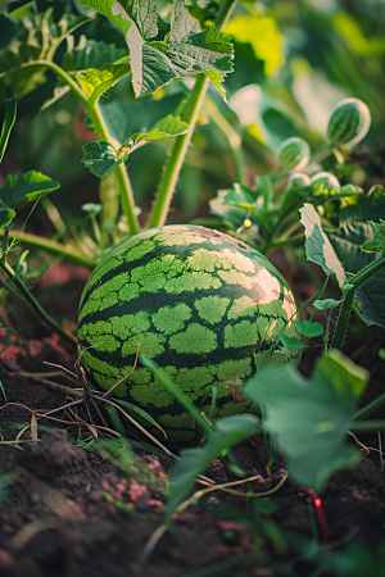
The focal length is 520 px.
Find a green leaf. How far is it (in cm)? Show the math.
Position in the image: (309, 414)
Opposite edges: (316, 490), (318, 360)
Span in the image = √((318 - 316)² + (490 - 360)²) = 130 px
Actual span ≈ 10.2 cm
Depth = focal length × actual span / span in the image = 520 × 10.2 / 130 = 40.8 cm
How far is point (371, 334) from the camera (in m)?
0.814
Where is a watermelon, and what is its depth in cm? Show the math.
Position in the image: (184, 323)
Opposite edges: (78, 336), (294, 308)
Span in the image = √((294 - 78)² + (336 - 308)²) = 218 px
Actual span ≈ 25.8 cm
Depth = focal length × actual span / span in the image = 520 × 25.8 / 218 = 61.5 cm
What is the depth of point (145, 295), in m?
0.621
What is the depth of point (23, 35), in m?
0.762
